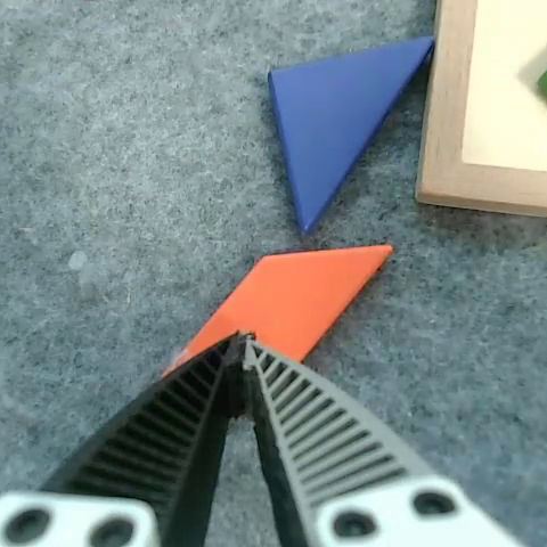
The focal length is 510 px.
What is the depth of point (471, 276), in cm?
13.7
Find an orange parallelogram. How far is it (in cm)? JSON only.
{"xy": [291, 296], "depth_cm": 13.2}
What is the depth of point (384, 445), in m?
0.085
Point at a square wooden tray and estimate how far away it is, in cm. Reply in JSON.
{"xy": [501, 150], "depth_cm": 13.9}
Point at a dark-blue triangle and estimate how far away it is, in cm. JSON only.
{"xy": [332, 103], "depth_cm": 14.0}
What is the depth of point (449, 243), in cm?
13.9
